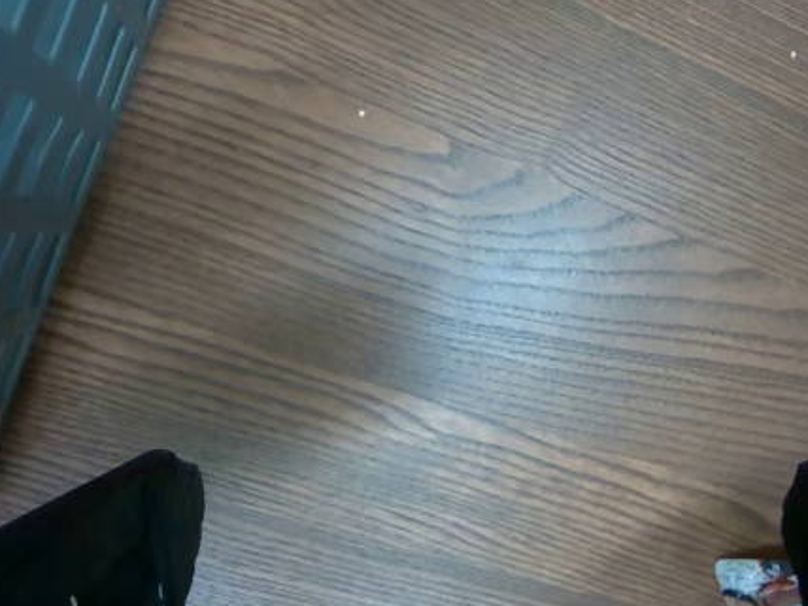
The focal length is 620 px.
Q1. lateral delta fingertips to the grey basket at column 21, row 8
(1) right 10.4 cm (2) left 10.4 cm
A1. 2

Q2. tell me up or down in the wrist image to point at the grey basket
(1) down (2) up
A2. 2

